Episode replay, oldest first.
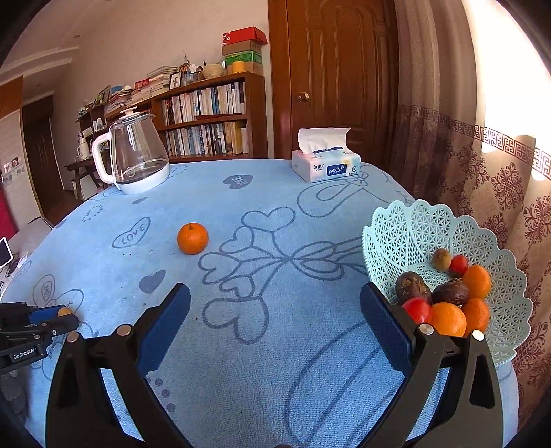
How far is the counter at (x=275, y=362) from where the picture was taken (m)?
0.137 m
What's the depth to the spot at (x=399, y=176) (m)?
0.896 m
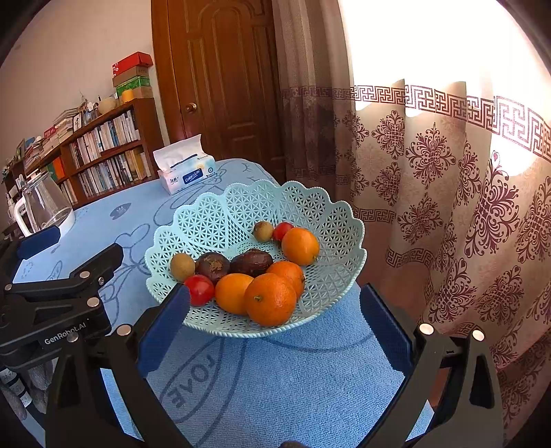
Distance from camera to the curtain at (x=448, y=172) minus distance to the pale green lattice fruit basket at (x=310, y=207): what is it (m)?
0.077 m
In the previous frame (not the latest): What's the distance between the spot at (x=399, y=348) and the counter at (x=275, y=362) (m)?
0.105 m
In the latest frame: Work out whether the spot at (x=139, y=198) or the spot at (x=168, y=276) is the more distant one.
the spot at (x=139, y=198)
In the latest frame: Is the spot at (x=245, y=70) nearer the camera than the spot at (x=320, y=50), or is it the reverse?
the spot at (x=320, y=50)
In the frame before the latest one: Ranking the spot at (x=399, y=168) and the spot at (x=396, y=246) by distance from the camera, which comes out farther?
the spot at (x=399, y=168)
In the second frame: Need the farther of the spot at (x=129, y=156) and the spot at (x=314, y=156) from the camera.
the spot at (x=129, y=156)
